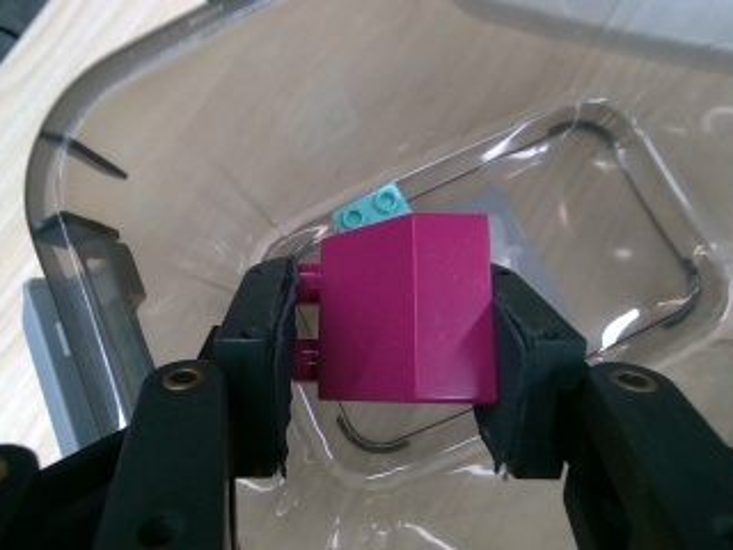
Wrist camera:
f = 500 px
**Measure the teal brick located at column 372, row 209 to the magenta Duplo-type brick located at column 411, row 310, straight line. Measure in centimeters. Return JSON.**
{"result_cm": 13.2}

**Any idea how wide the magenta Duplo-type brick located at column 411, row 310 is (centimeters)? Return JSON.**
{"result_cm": 3.5}

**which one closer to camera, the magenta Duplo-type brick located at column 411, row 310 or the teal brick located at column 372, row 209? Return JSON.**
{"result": "magenta Duplo-type brick"}

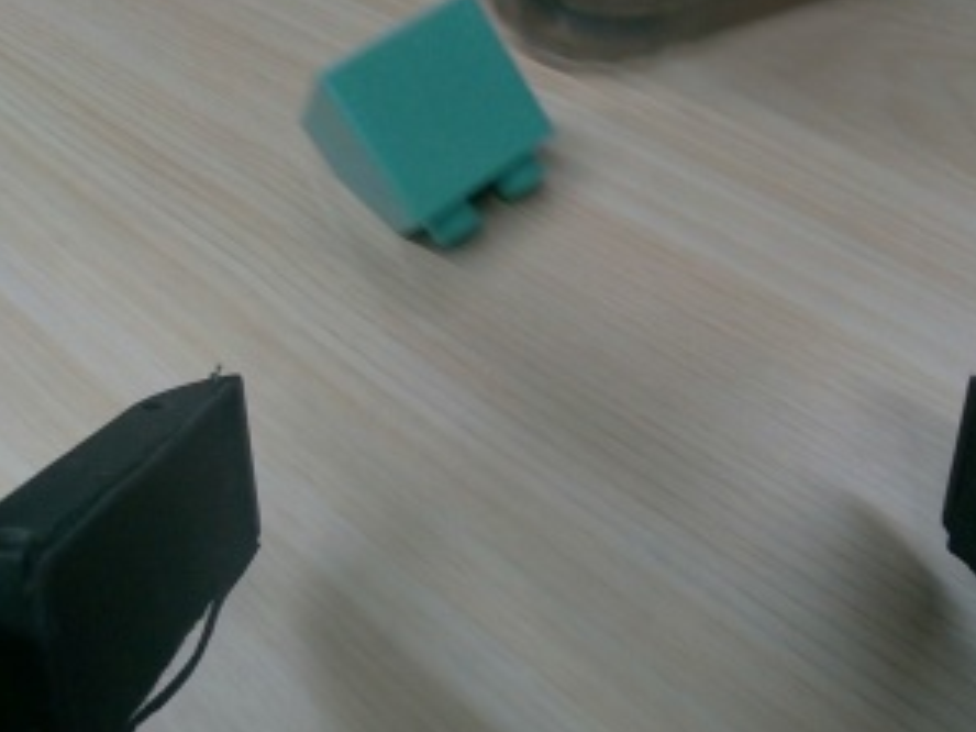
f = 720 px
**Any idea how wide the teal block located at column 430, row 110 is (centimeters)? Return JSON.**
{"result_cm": 3.9}

